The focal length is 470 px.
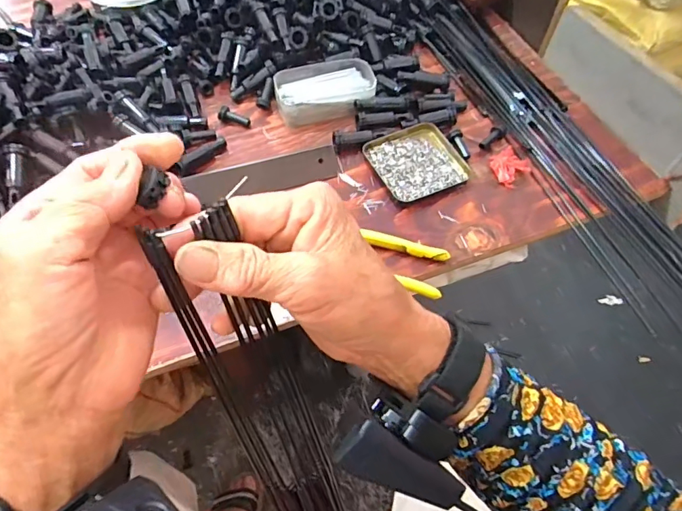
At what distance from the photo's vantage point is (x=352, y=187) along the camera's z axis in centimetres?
51.9

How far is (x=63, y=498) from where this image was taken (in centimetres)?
18.9

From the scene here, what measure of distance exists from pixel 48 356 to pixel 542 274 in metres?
1.22

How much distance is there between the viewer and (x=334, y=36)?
23.57 inches

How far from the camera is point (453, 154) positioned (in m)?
0.54

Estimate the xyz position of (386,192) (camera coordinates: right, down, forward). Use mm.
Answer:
(49, -69, 509)

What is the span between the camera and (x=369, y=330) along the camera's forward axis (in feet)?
0.74

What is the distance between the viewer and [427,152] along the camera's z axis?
54.3 centimetres

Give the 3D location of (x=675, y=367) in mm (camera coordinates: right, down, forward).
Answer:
(798, 268, 1111)

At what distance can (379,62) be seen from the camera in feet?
1.95

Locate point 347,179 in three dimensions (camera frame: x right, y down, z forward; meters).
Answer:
(0.007, -0.085, 0.524)

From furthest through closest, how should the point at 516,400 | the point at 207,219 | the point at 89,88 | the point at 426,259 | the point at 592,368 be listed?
the point at 592,368
the point at 89,88
the point at 426,259
the point at 516,400
the point at 207,219

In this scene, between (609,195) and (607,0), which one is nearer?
(609,195)

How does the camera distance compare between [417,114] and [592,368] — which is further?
[592,368]

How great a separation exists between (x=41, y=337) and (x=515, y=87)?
0.58m

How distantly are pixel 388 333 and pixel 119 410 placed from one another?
0.13 metres

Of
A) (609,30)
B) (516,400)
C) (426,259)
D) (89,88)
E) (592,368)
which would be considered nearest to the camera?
(516,400)

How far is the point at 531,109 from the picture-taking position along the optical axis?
0.57 meters

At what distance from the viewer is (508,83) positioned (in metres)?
0.59

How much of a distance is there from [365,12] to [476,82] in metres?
0.17

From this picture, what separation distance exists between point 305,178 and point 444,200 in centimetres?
15.6
